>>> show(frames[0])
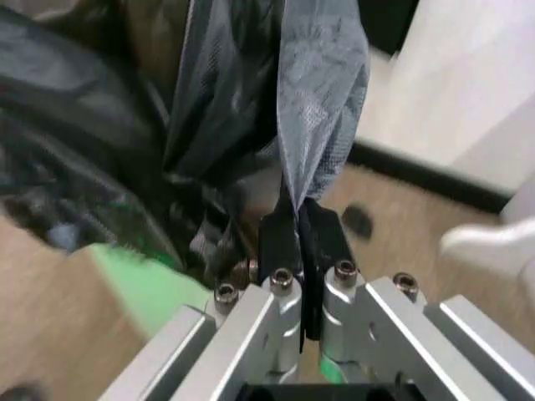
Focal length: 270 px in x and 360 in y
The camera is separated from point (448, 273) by 18 in.
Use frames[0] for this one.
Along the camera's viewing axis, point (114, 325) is 15 in out.
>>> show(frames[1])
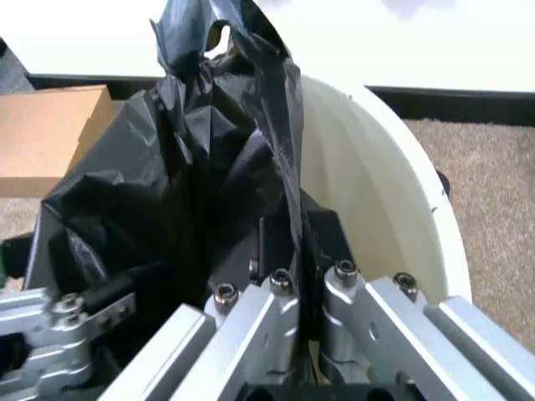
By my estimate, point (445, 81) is 17 in from the camera.
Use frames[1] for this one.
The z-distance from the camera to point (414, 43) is 16 in.
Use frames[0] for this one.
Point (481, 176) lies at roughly 21 in from the camera.
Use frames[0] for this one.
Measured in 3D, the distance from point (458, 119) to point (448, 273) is 8 in.
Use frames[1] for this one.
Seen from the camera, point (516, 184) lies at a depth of 16 in.
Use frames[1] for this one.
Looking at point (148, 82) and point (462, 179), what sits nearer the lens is point (462, 179).
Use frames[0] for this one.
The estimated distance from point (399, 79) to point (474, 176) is 9 in.
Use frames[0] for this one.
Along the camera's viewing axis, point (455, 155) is 20 in out.
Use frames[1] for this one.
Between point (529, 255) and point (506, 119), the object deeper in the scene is point (506, 119).
